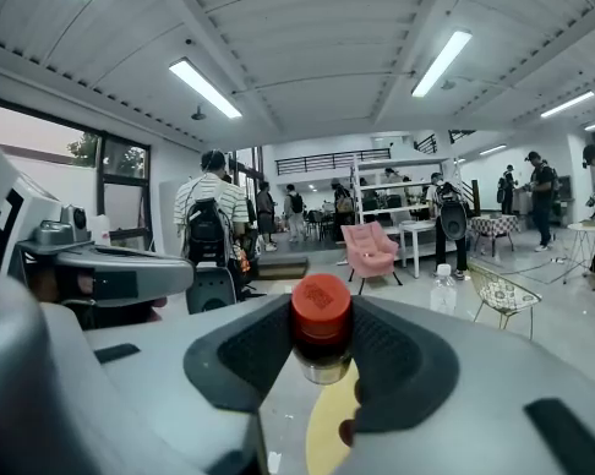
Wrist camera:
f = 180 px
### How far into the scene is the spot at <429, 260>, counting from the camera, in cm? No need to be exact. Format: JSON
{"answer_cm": 280}

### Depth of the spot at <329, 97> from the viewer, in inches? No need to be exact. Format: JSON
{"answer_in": 93}

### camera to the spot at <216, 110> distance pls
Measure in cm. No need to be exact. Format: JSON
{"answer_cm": 253}

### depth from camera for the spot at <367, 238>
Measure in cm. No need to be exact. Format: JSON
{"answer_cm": 270}

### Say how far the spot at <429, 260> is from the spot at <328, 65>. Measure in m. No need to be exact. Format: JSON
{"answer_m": 3.41}

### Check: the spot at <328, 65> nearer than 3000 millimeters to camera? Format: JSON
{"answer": true}

